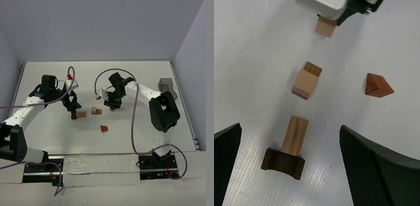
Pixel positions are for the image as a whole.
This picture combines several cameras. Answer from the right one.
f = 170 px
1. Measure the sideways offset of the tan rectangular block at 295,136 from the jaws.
Right 0.004 meters.
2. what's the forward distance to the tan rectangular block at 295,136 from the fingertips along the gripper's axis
Around 0.058 meters.
